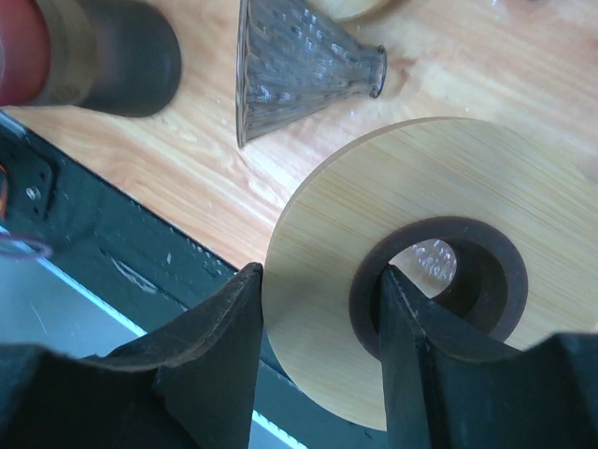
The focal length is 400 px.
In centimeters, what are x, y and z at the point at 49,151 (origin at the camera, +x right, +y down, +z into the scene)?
(-23.7, -7.0, 39.1)

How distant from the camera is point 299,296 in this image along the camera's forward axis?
14.0 centimetres

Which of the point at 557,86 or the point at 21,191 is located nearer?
the point at 557,86

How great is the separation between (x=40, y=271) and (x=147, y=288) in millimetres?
148

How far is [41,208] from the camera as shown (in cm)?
40.9

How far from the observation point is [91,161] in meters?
0.38

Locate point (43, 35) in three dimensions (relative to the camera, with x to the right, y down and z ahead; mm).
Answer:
(-138, -102, 221)

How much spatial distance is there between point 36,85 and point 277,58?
0.14 m

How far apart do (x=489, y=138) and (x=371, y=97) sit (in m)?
0.14

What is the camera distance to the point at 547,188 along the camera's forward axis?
0.13 metres

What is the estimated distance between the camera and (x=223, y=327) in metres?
0.09

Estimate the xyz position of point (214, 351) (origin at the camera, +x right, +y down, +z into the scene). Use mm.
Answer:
(-17, 26, 82)

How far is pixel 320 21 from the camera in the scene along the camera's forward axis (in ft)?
0.75

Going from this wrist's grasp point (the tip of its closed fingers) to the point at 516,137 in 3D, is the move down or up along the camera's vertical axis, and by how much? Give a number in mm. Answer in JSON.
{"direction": "up", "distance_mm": 44}

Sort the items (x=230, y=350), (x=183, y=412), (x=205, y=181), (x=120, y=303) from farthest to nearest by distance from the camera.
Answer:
1. (x=120, y=303)
2. (x=205, y=181)
3. (x=230, y=350)
4. (x=183, y=412)

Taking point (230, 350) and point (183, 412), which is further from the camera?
point (230, 350)

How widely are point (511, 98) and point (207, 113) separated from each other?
21.8 cm

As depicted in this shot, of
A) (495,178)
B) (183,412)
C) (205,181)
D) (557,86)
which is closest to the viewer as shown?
(183,412)

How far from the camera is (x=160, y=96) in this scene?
312 millimetres

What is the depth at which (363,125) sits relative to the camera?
0.28 metres

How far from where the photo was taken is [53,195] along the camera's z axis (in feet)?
1.32

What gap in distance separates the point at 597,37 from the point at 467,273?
16.8 cm

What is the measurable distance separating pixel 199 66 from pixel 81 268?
0.797 ft

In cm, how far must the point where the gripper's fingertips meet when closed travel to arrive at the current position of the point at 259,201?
18.1

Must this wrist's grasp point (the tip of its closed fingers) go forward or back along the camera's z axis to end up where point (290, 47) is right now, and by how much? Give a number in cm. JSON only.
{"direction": "forward", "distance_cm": 6.5}

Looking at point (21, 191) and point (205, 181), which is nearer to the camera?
point (205, 181)

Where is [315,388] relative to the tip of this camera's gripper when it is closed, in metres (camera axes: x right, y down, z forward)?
(0.005, 0.045, 0.003)
